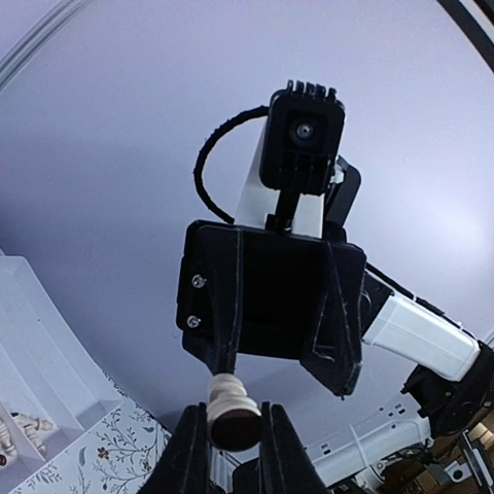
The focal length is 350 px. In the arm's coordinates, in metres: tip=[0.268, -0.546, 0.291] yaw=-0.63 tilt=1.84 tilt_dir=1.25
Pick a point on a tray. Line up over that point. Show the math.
Tray: pixel (20, 340)
Spot straight below the gripper: below the picture
Offset right in the picture ≈ -0.121 m
Offset up in the picture ≈ 0.293 m
Picture right, in the arm's axes = (cos(yaw), sin(yaw)) = (cos(-0.63), sin(-0.63)) = (0.808, -0.589)
Picture up, in the arm's axes = (-sin(yaw), cos(yaw)) = (0.589, 0.808)
Move = offset right * picture right + offset up * picture up = -0.121 * (0.808, -0.589) + 0.293 * (0.589, 0.808) = (0.075, 0.308) m
New position = tip + move = (0.268, -0.546) + (0.075, 0.308) = (0.343, -0.238) m
Distance to move = sqrt(0.075^2 + 0.308^2) = 0.317 m
Lined up before moving (within 0.02 m)? 0.317 >= 0.02, so no
